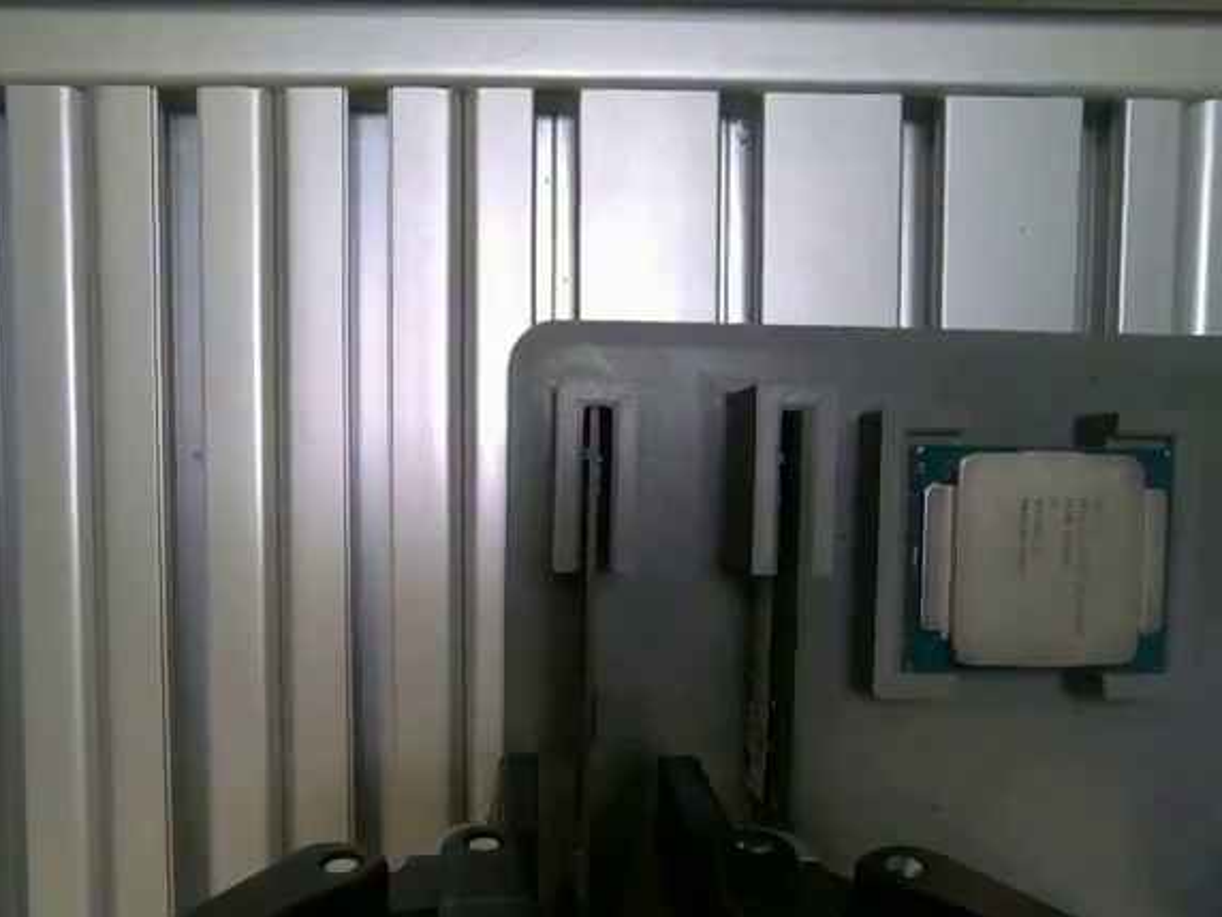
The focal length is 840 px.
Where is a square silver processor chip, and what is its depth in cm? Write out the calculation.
Position in the image: (1047, 524)
Endpoints: (1048, 452), (1048, 665)
Apparent span = 665 - 452 = 213 px
Real span ~ 4.2 cm
Depth = focal length * real span / apparent span = 840 * 4.2 / 213 = 16.6 cm
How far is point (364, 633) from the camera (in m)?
0.188
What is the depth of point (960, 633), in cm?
16.4
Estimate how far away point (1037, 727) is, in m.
0.178
